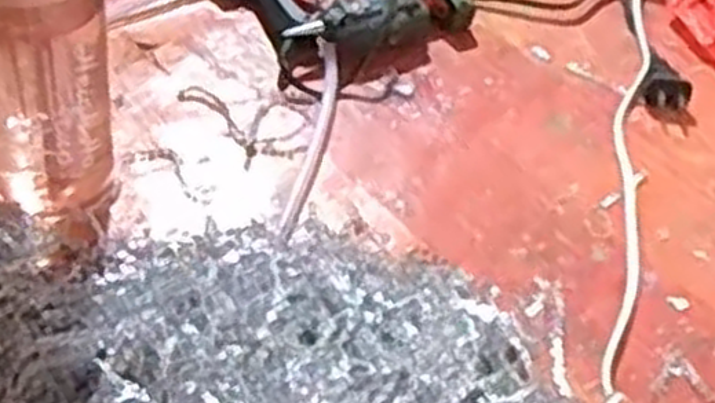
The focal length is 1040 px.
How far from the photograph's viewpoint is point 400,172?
61.4 cm

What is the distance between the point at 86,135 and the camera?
20.75 inches

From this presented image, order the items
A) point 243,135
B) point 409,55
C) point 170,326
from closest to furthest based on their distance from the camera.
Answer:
point 170,326 < point 243,135 < point 409,55

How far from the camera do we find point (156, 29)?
701mm

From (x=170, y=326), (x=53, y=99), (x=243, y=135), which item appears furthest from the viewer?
(x=243, y=135)

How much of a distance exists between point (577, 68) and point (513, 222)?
0.162 meters

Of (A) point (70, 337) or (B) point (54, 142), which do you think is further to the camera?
(B) point (54, 142)

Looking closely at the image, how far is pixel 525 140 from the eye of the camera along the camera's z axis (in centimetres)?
64.3

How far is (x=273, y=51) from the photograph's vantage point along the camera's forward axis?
0.687m

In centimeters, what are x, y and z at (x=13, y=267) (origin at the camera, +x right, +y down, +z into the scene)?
(-16.9, 3.3, 49.6)

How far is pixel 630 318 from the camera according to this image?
542mm

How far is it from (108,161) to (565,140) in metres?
0.275

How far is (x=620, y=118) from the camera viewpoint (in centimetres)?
66.5

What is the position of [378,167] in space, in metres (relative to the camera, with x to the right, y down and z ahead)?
(0.012, -0.020, 0.617)

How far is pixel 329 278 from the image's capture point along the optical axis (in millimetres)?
491

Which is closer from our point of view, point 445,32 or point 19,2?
point 19,2

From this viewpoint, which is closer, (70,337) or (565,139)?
(70,337)

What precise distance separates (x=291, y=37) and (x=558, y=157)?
0.620 ft

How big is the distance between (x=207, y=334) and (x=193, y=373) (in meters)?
0.025

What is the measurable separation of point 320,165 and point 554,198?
135 mm

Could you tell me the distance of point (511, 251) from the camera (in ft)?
1.879

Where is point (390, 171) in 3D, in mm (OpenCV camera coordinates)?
(19, -18, 615)

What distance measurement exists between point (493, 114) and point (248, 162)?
0.535 feet
